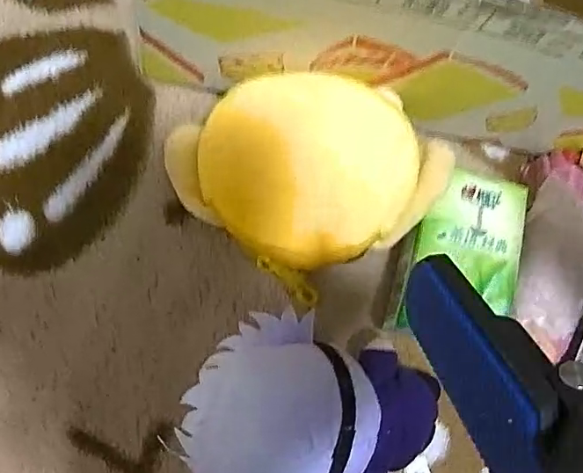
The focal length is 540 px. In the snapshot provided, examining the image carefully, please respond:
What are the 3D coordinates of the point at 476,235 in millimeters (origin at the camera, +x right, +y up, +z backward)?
(81, -3, -228)

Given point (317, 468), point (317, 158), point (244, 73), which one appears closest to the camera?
point (317, 468)

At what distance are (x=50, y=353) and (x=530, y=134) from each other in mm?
247

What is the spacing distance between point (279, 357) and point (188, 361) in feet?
0.167

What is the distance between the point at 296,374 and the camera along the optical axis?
185 mm

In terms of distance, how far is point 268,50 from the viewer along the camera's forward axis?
0.672ft

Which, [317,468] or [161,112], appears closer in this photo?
[317,468]

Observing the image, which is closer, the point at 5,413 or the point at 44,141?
the point at 5,413

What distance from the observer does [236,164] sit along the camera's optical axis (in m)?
0.207

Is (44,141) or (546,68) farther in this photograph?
(44,141)

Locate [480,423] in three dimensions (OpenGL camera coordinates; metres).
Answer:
(0.033, -0.034, -0.087)

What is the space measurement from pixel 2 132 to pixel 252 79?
0.385ft

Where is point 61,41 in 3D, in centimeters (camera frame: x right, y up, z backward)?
(-11.0, 9.1, -23.1)

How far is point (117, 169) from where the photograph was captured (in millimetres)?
231

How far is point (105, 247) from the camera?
223 millimetres

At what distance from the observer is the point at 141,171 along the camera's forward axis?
23.3cm

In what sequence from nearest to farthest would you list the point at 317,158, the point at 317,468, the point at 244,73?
the point at 317,468, the point at 317,158, the point at 244,73

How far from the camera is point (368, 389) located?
19.6cm

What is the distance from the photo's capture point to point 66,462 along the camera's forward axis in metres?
0.198

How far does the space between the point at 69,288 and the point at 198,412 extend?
0.260ft

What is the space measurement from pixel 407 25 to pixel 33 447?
0.719ft

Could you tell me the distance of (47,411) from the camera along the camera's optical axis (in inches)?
7.94

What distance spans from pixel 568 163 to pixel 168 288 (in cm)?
21.0
